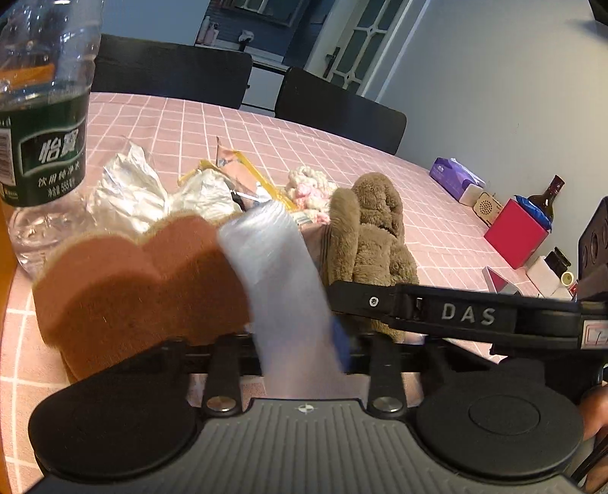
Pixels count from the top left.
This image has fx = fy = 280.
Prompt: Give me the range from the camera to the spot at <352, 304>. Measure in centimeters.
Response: about 14.1 cm

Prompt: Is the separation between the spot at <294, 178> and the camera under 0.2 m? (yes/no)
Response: no

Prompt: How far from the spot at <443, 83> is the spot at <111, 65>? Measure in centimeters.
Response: about 107.1 cm

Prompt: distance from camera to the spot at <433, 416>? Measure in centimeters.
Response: about 5.2 cm

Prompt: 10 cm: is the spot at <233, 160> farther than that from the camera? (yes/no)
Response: yes

